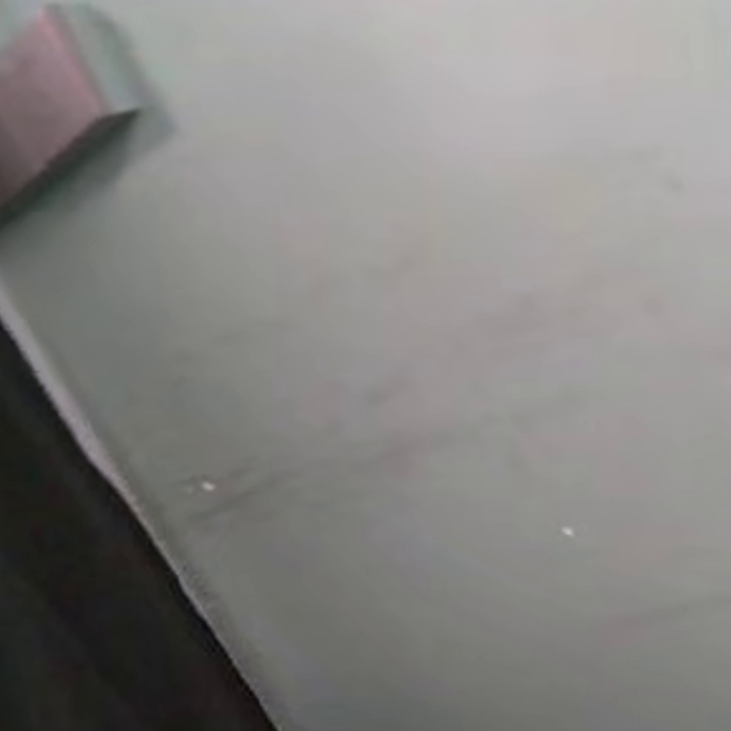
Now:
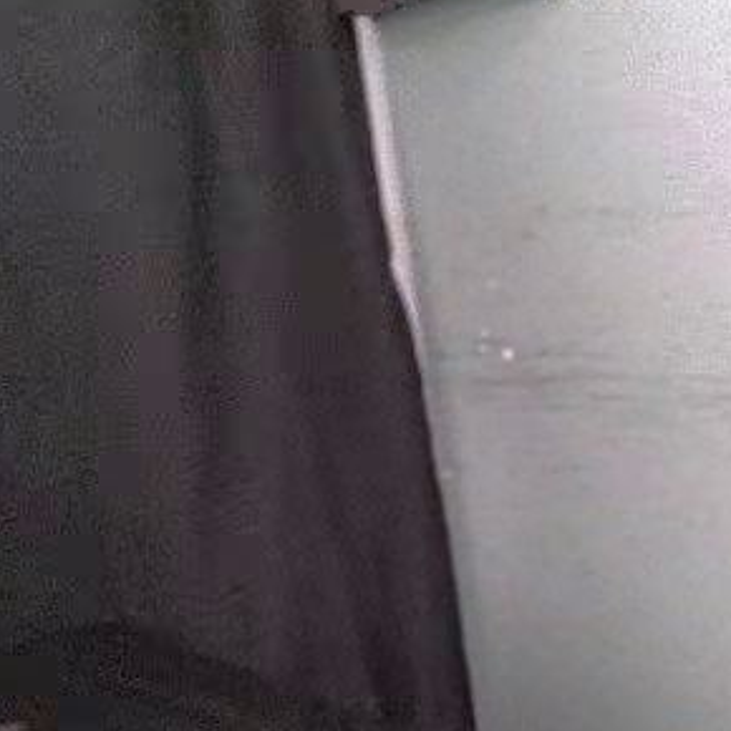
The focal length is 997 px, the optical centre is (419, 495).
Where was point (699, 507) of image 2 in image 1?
[411, 552]
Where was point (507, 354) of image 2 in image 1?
[208, 486]
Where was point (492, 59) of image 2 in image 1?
[86, 248]
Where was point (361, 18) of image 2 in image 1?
out of view
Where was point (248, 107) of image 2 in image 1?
out of view
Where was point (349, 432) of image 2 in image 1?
[103, 605]
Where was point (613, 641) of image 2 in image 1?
[403, 691]
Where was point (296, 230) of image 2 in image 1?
out of view
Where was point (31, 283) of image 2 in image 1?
out of view
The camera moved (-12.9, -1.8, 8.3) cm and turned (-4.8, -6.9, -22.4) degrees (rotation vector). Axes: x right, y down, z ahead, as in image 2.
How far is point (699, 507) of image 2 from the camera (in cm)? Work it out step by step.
Match in image 1: (411, 552)
Lens distortion: small
With the camera's turn undone = (411, 552) rotated by (4.8, 6.9, 22.4) degrees = (523, 486)
Shift in x = 523 − 699 = -176 px
Pixels from centre = 523 − 419 = 104 px
Depth = (focal length × move right − pixels from centre × move ahead) ÷ shift = (997 × (-12.9) − 104 × 8.3) ÷ (-176) = (-12861.3 − 863.2) ÷ (-176) = -13724.5 ÷ (-176) = 78.0 cm
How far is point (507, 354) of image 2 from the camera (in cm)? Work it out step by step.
Match in image 1: (208, 486)
Lens distortion: small
With the camera's turn undone = (208, 486) rotated by (4.8, 6.9, 22.4) degrees = (362, 349)
Shift in x = 362 − 507 = -145 px
Pixels from centre = 362 − 419 = -57 px
Depth = (focal length × move right − pixels from centre × move ahead) ÷ shift = (997 × (-12.9) − (-57) × 8.3) ÷ (-145) = (-12861.3 − (-473.1)) ÷ (-145) = -12388.2 ÷ (-145) = 85.4 cm
